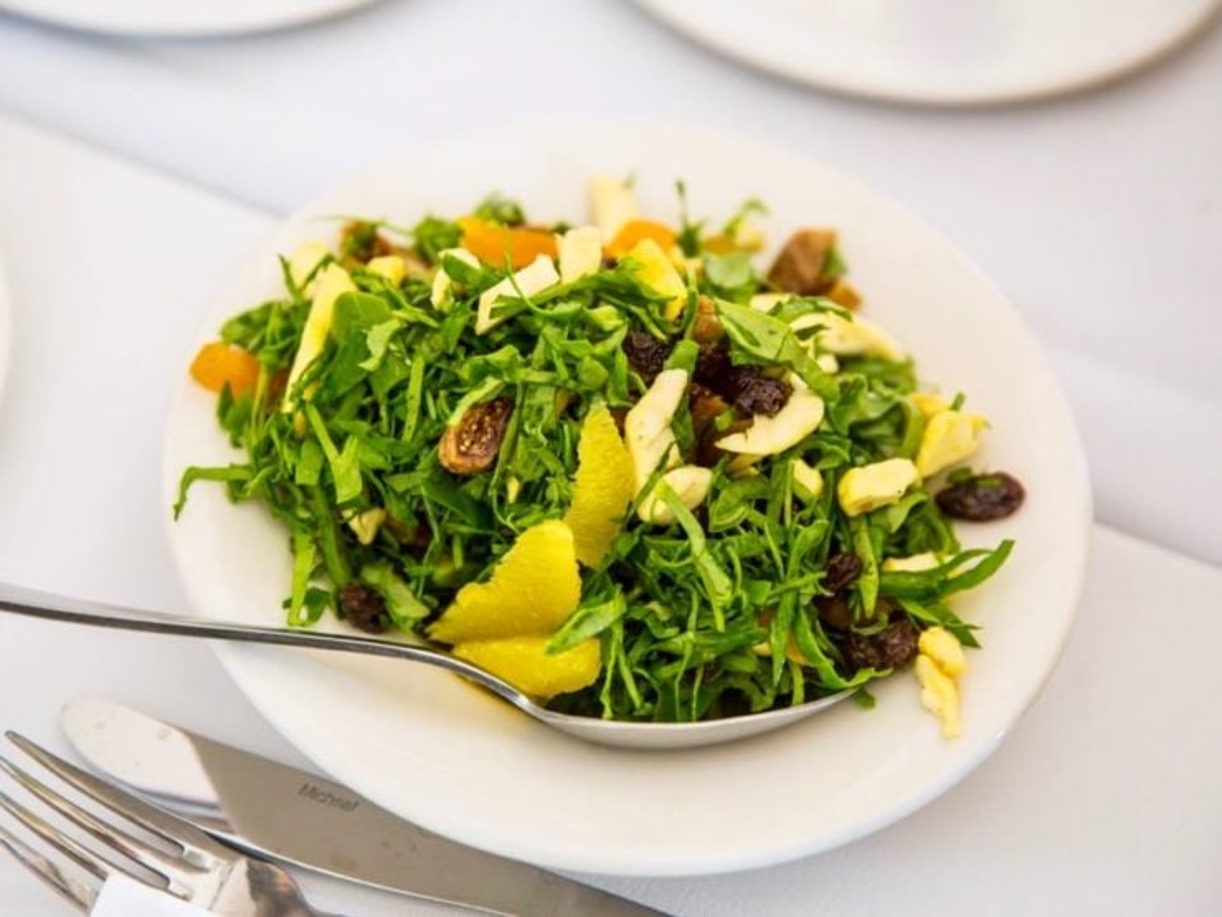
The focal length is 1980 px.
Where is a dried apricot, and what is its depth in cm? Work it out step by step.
Position in the image: (506, 242)
Endpoints: (463, 235), (555, 250)
Span in the image = sqrt((555 - 463)^2 + (250 - 235)^2) = 93 px
Physical span: about 2.2 cm
Depth = focal length * physical span / span in the image = 1980 * 2.2 / 93 = 46.8 cm
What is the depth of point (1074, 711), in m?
0.451
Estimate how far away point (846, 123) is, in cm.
56.1
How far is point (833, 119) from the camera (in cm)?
56.1
